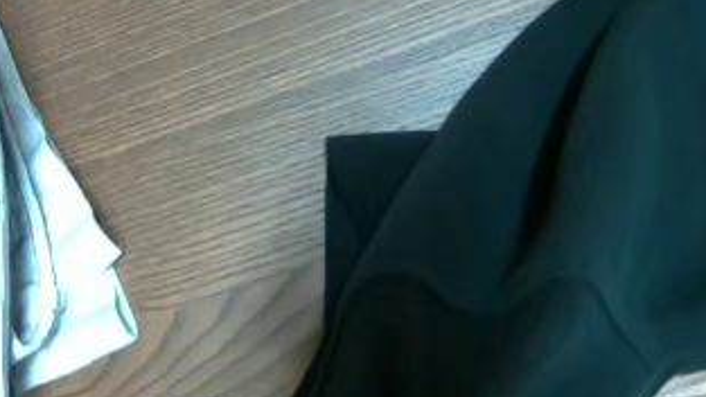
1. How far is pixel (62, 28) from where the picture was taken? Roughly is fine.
0.41 metres from the camera.
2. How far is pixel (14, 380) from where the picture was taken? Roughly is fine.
0.37 metres from the camera.
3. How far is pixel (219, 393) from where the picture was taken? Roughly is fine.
0.38 metres from the camera.
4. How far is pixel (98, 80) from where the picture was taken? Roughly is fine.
0.41 metres from the camera.
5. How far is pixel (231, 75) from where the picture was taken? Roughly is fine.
0.40 metres from the camera.
